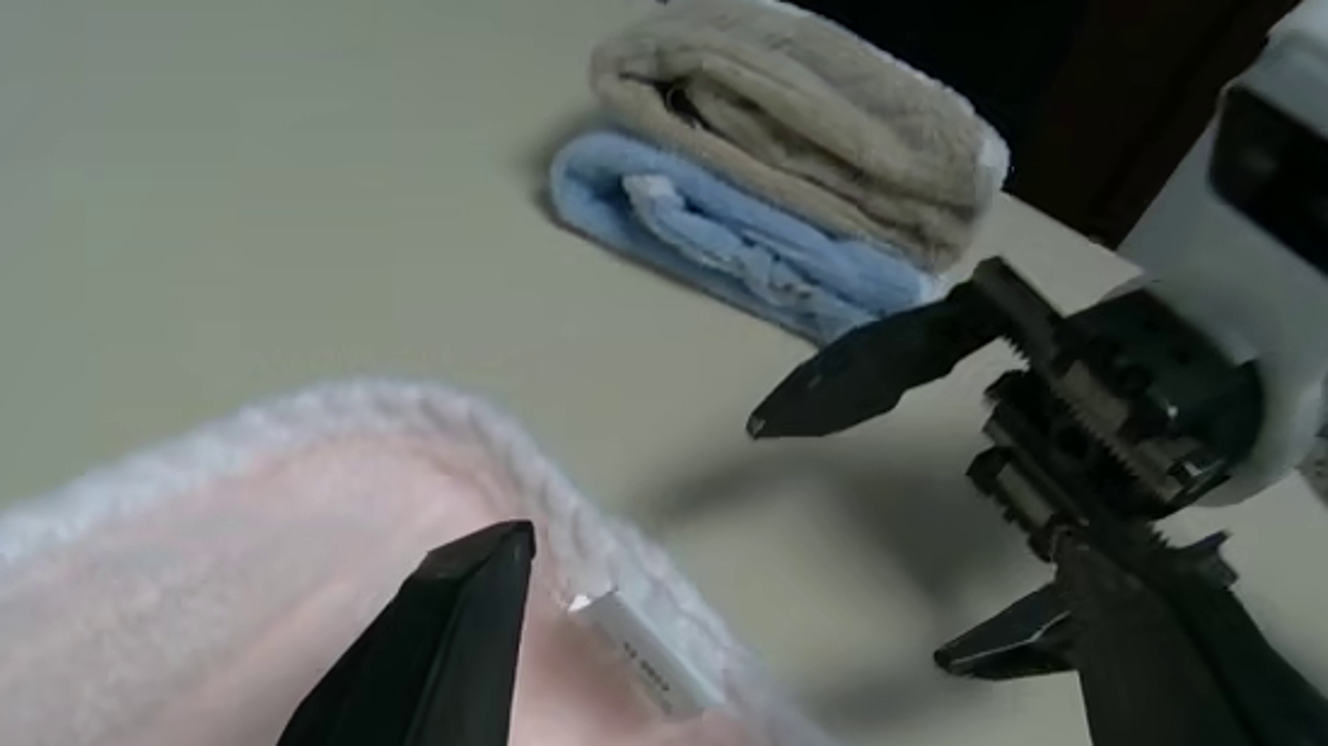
3D dist the small white label located at (672, 684) to the towel located at (759, 88) (mm) ... 270
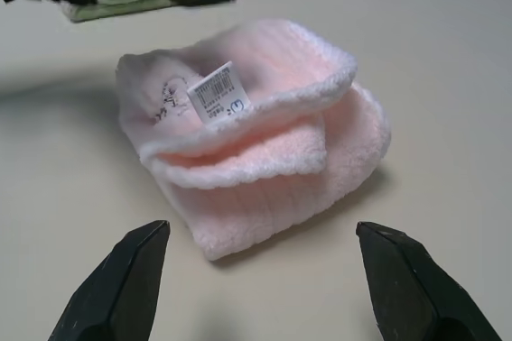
3D dist the pink cloth located at (246, 176) to the small white label located at (218, 96) (mm) ... 40
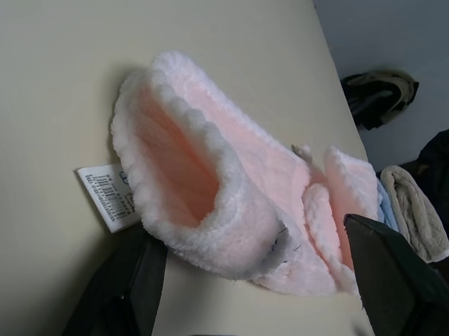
3D dist the small white label located at (106, 182) to the towel located at (418, 221) (mm) ... 526
